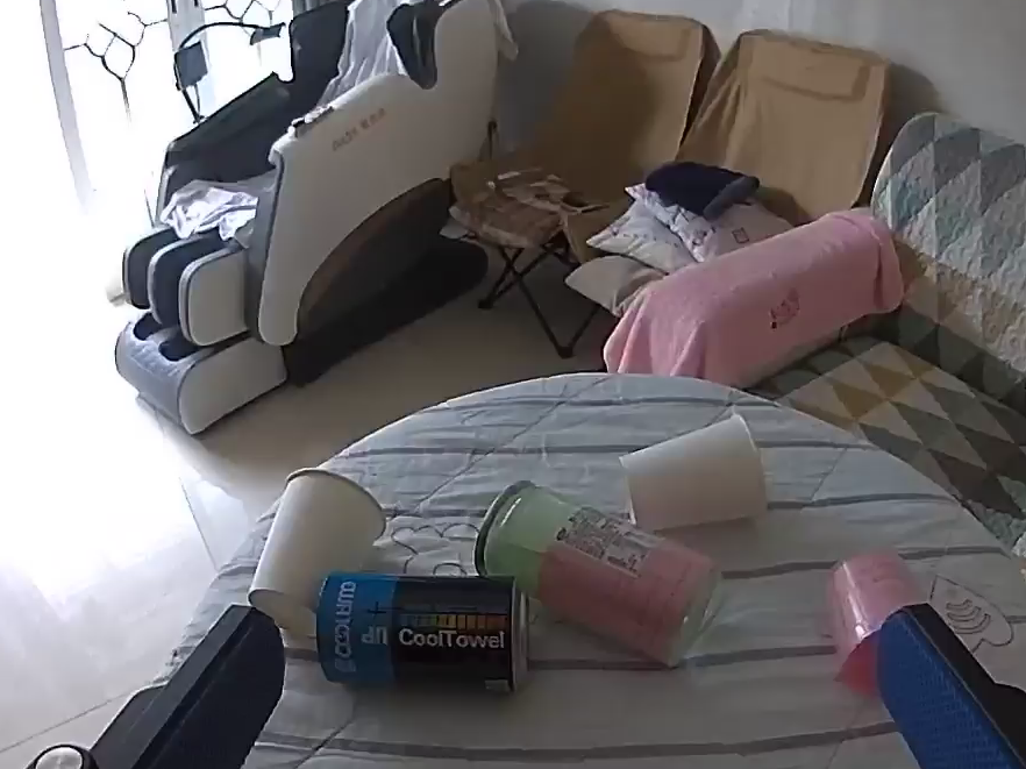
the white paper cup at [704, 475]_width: 6.0 cm
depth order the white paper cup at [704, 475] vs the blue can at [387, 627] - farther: the white paper cup
